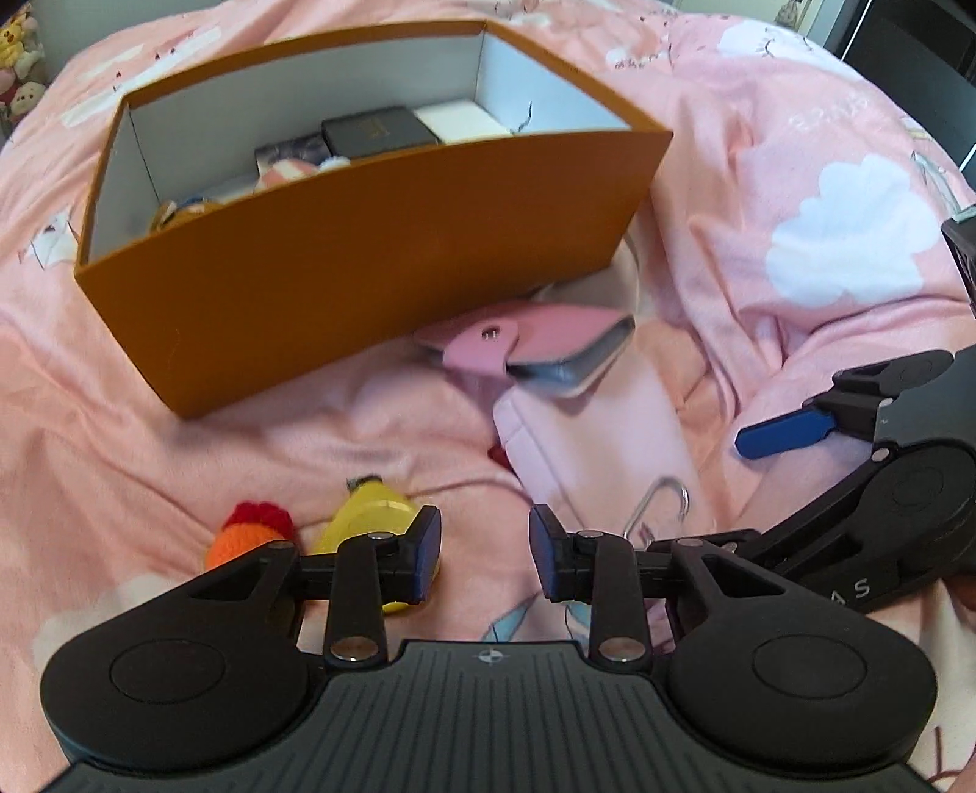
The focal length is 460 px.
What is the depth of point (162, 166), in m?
0.238
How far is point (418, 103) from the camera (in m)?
0.321
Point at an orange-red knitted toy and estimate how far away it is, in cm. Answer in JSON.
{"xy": [250, 531], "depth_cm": 15.5}
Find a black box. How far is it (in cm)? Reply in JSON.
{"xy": [379, 131], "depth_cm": 28.9}
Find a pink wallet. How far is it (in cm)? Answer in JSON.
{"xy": [537, 348], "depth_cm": 21.1}
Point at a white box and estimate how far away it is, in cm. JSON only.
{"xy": [463, 119], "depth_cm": 32.0}
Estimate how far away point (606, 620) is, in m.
0.068
